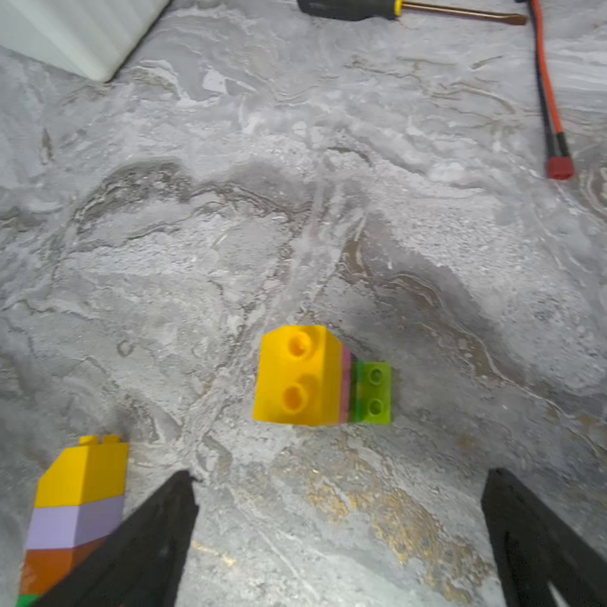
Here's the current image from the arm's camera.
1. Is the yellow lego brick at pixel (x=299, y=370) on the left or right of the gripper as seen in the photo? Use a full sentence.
Measured against the claw, the yellow lego brick at pixel (x=299, y=370) lies left.
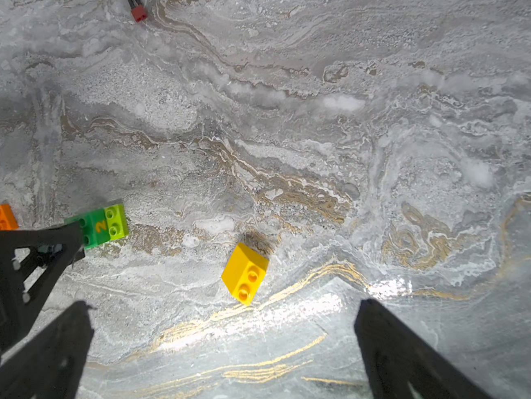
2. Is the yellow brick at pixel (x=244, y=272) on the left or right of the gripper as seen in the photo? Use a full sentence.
Measured against the claw, the yellow brick at pixel (x=244, y=272) lies right.
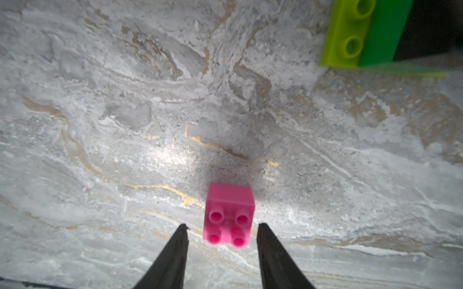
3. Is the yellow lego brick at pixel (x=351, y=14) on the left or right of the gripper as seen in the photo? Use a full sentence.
Measured against the claw, the yellow lego brick at pixel (x=351, y=14) lies right.
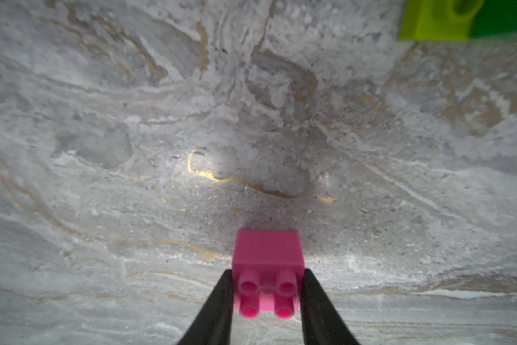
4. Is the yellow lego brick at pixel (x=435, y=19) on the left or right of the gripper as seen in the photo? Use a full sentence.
Measured against the claw, the yellow lego brick at pixel (x=435, y=19) lies right.
